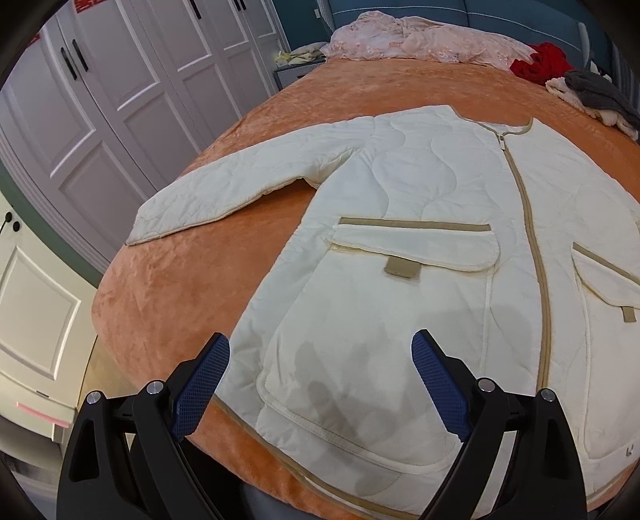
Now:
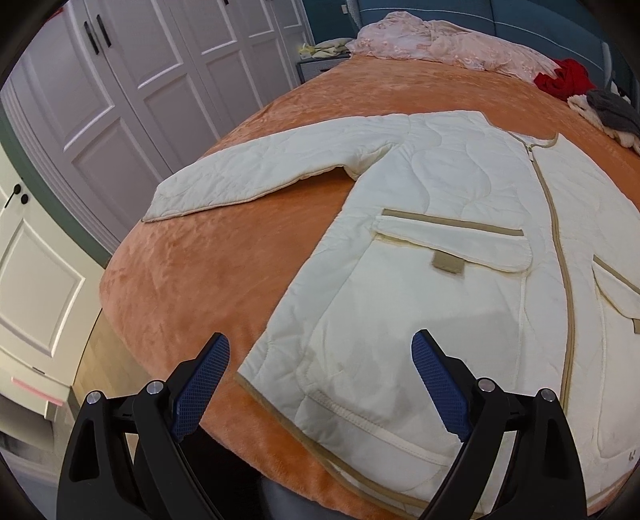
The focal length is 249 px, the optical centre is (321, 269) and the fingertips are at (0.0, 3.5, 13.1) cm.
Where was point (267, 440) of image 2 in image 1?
[238, 446]
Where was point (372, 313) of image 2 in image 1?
[324, 324]
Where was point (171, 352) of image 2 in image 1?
[154, 368]
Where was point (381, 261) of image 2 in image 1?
[334, 271]
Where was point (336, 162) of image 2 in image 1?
[296, 174]
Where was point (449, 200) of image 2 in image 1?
[408, 201]
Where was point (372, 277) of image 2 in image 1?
[324, 287]
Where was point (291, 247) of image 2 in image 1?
[255, 261]
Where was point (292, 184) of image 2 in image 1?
[257, 199]
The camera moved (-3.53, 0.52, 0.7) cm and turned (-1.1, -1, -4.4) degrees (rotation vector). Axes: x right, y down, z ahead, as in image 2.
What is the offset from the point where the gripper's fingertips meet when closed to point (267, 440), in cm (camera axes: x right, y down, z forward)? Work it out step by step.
Same point in image 1: (238, 446)
Lens distortion: too large to triangulate
Estimated depth ≈ 15.8 cm
Right of the camera ≈ -4.2 cm
Down from the camera ≈ 13.5 cm
Offset = (right, down, depth) − fingertips = (-4.2, 13.5, 15.8) − (0.0, 3.5, 13.1) = (-4.2, 10.0, 2.7) cm
Would closing now pinch that exact spot? no
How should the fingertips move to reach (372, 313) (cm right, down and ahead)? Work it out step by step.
Same point in image 1: (324, 324)
Lens distortion: small
Without the rotation = (324, 324) rotated by (1.1, 1, 4.4) degrees = (324, 319)
Parallax in x = 324 − 372 = -48 px
Pixels from centre = 324 − 321 = 3 px
Depth = (focal length × move right − pixels from centre × move ahead) ÷ parallax = (249 × (-3.53) − 3 × 0.7) ÷ (-48) = (-878.97 − 2.1) ÷ (-48) = -881.07 ÷ (-48) = 18.4 cm
Right of the camera ≈ 3.9 cm
Down from the camera ≈ 3.4 cm
Offset = (right, down, depth) − fingertips = (3.9, 3.4, 18.4) − (0.0, 3.5, 13.1) = (3.9, -0.1, 5.3) cm
Would closing now pinch that exact spot? no
